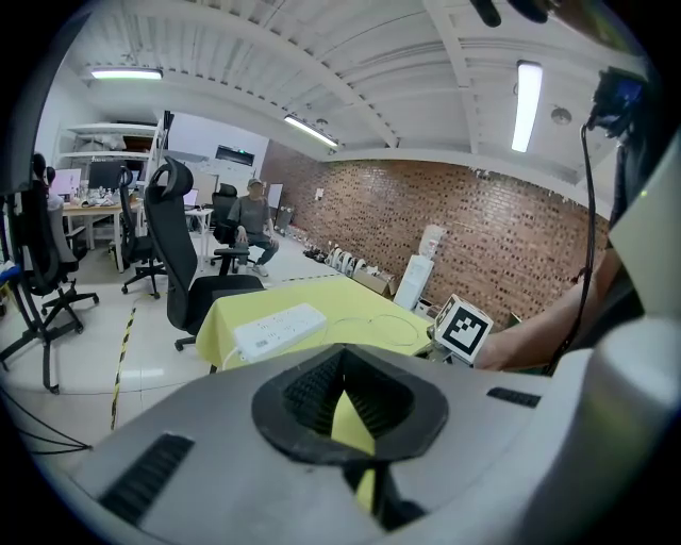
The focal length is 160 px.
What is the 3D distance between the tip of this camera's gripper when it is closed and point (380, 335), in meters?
0.39

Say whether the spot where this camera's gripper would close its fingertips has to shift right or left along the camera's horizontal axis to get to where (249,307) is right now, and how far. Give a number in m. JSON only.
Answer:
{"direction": "left", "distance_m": 0.261}

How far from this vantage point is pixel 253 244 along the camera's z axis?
1.94 m

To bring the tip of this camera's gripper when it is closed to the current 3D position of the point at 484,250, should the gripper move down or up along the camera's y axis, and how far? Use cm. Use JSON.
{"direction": "up", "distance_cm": 28.8}

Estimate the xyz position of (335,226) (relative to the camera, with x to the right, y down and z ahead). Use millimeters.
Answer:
(-121, -975, 3736)

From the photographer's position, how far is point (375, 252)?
307.1cm

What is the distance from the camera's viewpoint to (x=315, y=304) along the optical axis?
0.52 meters

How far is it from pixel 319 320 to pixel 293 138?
14.164 ft

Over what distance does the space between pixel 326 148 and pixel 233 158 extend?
15.716 ft

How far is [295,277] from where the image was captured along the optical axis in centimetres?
241.4

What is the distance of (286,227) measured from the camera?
4911mm

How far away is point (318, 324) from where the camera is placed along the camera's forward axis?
396 millimetres

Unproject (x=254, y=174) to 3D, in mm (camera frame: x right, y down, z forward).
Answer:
(-2275, -2471, 3610)

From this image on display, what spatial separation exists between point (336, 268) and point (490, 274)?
2645 millimetres

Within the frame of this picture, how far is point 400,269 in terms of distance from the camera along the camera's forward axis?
107.52 inches

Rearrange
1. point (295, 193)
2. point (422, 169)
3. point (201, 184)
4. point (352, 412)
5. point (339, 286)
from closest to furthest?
point (352, 412) < point (339, 286) < point (422, 169) < point (201, 184) < point (295, 193)

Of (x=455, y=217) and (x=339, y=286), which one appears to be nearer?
(x=339, y=286)

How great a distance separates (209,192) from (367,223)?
152.26 inches

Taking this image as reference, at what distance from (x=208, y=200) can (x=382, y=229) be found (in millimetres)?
4141

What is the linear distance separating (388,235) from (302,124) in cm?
252.2

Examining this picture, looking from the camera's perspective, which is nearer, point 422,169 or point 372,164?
point 422,169

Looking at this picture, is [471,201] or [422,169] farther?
[422,169]

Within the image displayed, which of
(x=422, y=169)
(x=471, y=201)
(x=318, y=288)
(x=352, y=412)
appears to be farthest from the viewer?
(x=422, y=169)

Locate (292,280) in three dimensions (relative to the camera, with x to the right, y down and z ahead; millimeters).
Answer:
(-715, 195, 2295)

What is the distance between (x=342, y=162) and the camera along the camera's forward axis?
3555 millimetres

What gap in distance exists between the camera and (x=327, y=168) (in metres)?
3.89

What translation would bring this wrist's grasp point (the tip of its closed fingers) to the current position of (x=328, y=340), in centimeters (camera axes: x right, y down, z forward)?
(-4.0, 13.0, 27.2)
